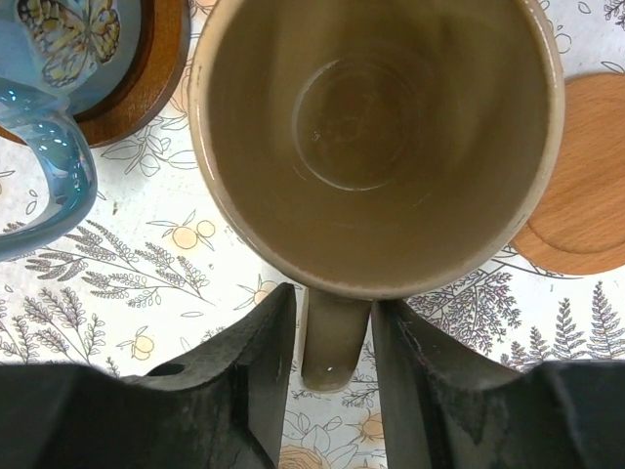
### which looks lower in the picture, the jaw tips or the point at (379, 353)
The point at (379, 353) is lower in the picture.

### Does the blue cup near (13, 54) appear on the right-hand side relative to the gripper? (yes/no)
no

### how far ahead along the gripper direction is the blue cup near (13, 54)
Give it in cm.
The forward offset of the blue cup near (13, 54) from the gripper's fingertips along the gripper's pointing direction is 2.3 cm.

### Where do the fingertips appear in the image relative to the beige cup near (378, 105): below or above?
In the image, the fingertips are below the beige cup near (378, 105).

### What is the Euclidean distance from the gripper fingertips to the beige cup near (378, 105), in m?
From the fingertips, the distance to the beige cup near (378, 105) comes to 0.071 m.

